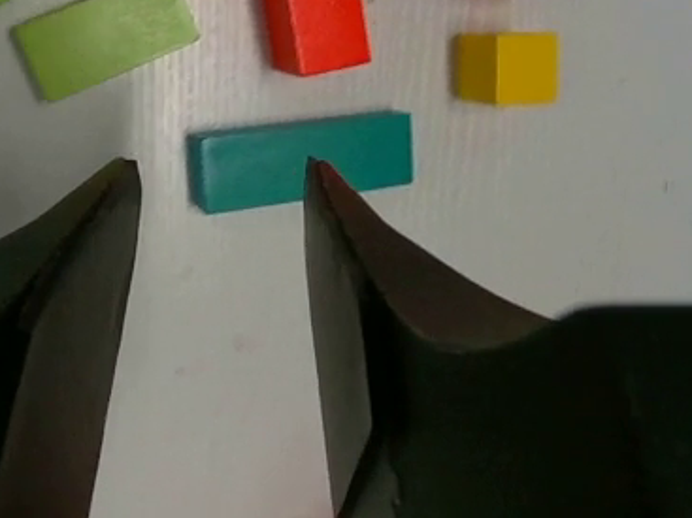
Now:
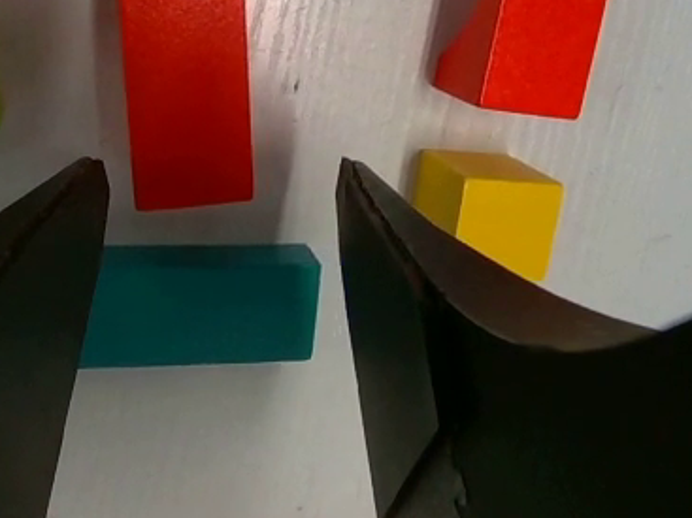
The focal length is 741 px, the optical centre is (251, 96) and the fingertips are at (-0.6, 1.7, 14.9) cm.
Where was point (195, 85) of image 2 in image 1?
out of view
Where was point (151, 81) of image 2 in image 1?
out of view
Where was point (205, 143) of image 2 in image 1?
[336, 28]
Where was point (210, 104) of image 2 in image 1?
[336, 2]
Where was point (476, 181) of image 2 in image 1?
[504, 36]
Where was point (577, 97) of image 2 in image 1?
out of view
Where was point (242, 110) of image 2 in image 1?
[357, 3]
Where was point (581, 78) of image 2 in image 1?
out of view
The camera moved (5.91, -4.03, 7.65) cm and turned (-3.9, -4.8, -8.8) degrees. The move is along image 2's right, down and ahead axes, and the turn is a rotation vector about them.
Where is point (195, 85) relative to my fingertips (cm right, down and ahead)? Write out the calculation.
In image 1: out of view, so can't triangulate
Depth by eye ≈ 14.7 cm
Right of the camera = (x - centre x) × depth / focal length = (195 - 251) × 14.7 / 741 = -1.1 cm
Down from the camera = (y - centre y) × depth / focal length = (85 - 96) × 14.7 / 741 = -0.2 cm
From the fingertips = (right, down, depth) - fingertips = (-1.1, -0.2, 14.7) - (-0.6, 1.7, 14.9) = (-0.5, -1.9, -0.2) cm
Would closing now pinch that exact spot? maybe
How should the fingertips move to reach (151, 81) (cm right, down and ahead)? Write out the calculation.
In image 1: out of view, so can't triangulate
Depth by eye ≈ 14.5 cm
Right of the camera = (x - centre x) × depth / focal length = (151 - 251) × 14.5 / 741 = -2.0 cm
Down from the camera = (y - centre y) × depth / focal length = (81 - 96) × 14.5 / 741 = -0.3 cm
From the fingertips = (right, down, depth) - fingertips = (-2.0, -0.3, 14.5) - (-0.6, 1.7, 14.9) = (-1.4, -2.0, -0.4) cm
Would closing now pinch that exact spot? maybe
